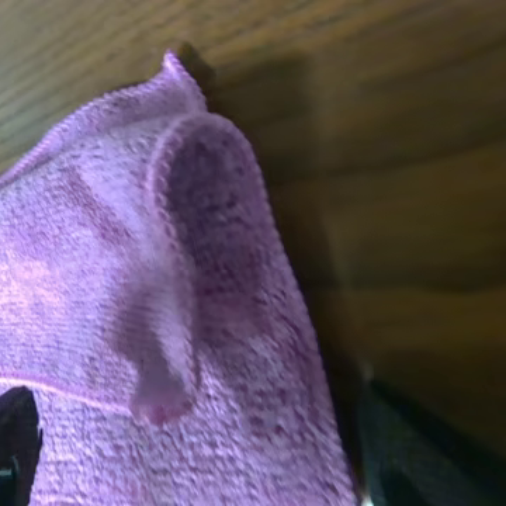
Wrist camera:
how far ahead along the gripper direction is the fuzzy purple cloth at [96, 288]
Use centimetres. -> 3.6
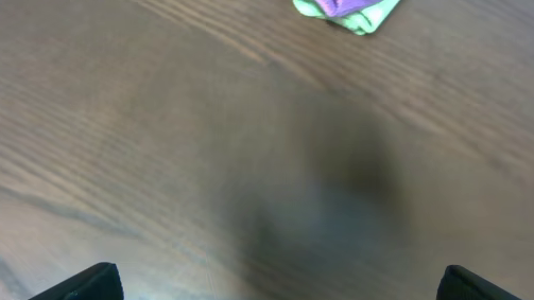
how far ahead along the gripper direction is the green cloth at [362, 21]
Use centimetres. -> 27.2
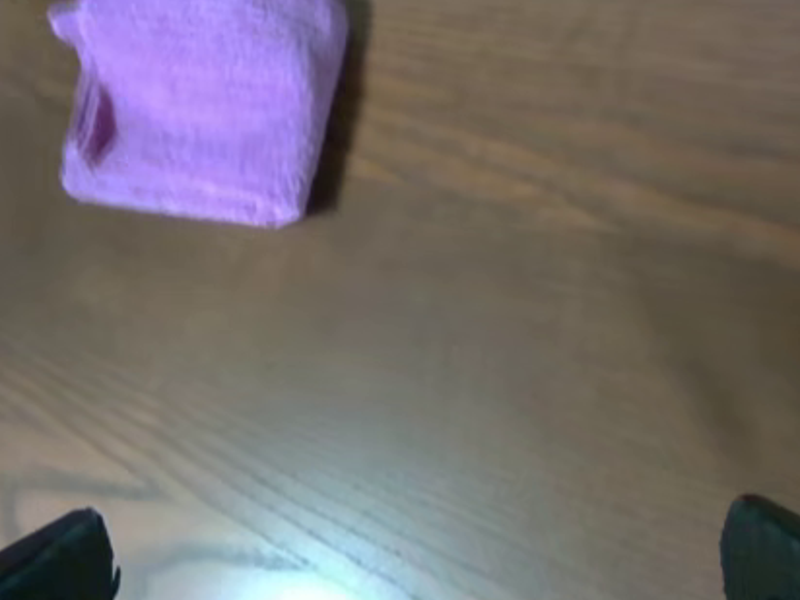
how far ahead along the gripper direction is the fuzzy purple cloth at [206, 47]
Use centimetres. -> 25.4
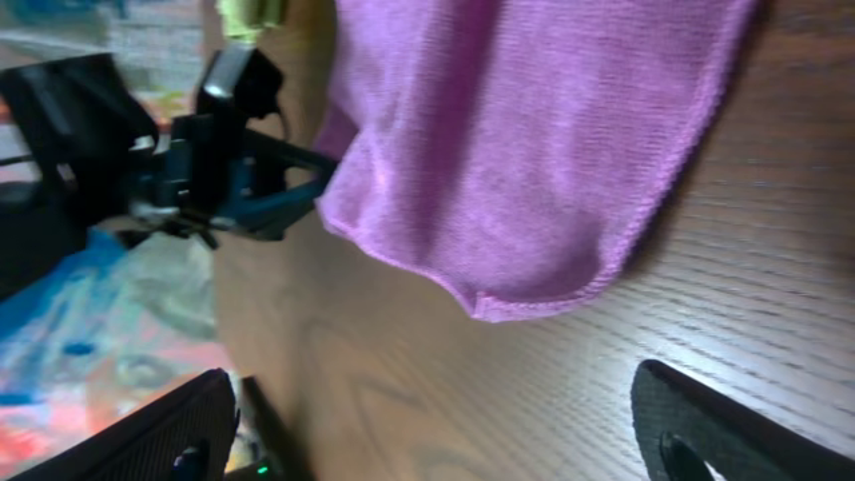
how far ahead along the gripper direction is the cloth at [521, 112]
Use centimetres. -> 11.0
